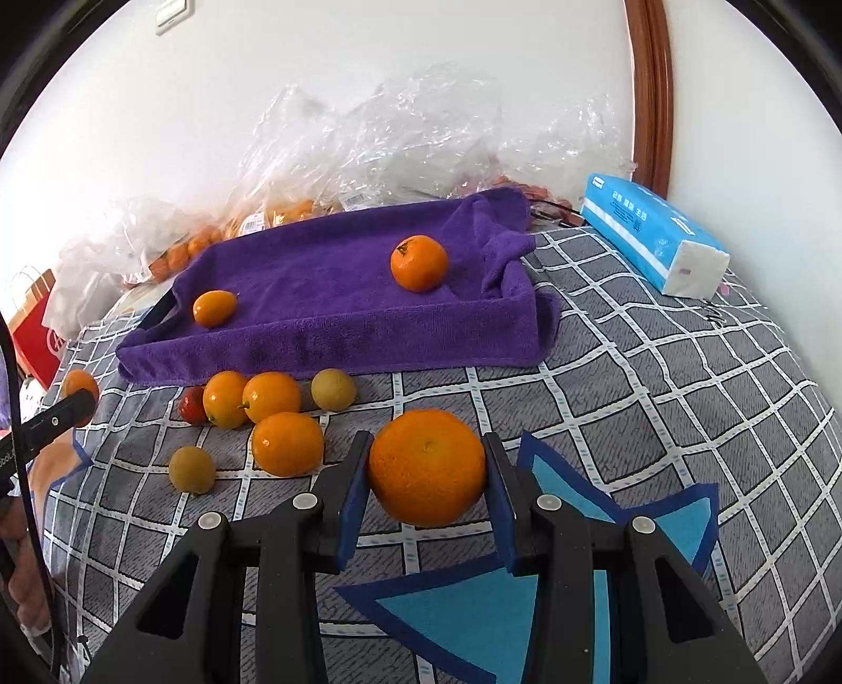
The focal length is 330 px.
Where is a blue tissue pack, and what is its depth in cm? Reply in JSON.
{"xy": [673, 252], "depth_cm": 18.6}
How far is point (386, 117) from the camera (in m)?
0.281
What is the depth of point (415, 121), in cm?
27.4
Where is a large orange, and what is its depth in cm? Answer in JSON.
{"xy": [425, 459], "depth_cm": 9.3}
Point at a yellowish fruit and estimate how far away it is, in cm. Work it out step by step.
Pixel: (331, 388)
Edges: (311, 389), (356, 389)
Span in pixels = 356 − 311 = 45 px
Actual span ≈ 2.4 cm
Distance = focal length × actual span / span in pixels = 330 × 2.4 / 45 = 17.6 cm
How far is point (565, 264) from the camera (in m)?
0.258
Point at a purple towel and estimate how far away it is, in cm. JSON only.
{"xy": [320, 300], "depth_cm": 24.7}
